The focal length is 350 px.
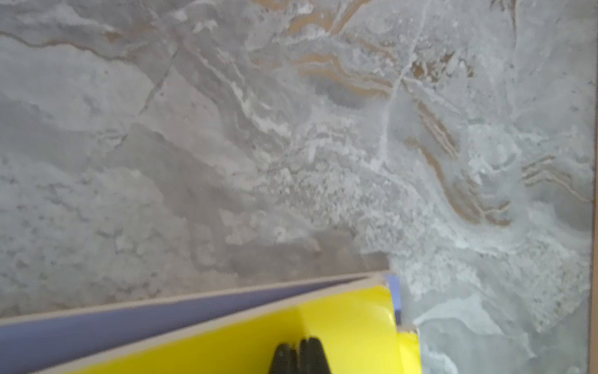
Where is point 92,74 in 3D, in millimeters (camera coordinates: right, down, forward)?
(-59, -30, 97)

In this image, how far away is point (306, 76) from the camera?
0.112m

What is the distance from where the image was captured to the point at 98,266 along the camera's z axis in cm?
10.1

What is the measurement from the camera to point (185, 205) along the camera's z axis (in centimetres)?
10.6

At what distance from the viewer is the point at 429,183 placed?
0.411 feet

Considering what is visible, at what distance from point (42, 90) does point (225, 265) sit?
6.9cm

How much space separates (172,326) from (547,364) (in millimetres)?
141

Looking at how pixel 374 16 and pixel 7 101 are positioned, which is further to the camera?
pixel 374 16

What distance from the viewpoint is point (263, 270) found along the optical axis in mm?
112

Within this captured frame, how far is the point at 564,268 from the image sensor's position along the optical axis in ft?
0.466

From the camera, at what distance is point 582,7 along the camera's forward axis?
138 millimetres

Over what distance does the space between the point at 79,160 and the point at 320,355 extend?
8.1cm

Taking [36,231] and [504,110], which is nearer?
[36,231]

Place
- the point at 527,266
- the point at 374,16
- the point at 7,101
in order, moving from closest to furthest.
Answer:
the point at 7,101 → the point at 374,16 → the point at 527,266

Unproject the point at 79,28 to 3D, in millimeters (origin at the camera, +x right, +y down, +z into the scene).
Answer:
(-62, -42, 96)

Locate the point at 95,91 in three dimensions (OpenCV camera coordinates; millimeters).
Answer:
(-58, -26, 98)

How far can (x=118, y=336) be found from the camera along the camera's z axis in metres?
0.098

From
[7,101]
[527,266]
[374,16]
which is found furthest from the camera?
[527,266]

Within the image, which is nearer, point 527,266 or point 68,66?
point 68,66

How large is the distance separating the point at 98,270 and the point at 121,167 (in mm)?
28

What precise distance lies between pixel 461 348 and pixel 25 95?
15.9 cm

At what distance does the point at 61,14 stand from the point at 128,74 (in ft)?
0.075

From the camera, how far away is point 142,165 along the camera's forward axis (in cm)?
10.2
